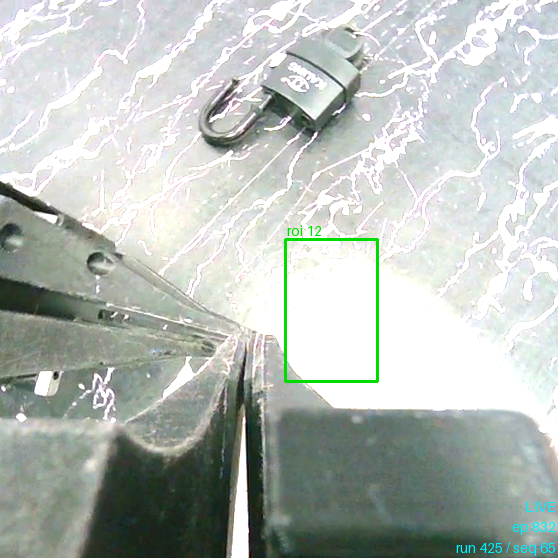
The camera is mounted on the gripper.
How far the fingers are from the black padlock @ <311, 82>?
Approx. 23.8 cm.
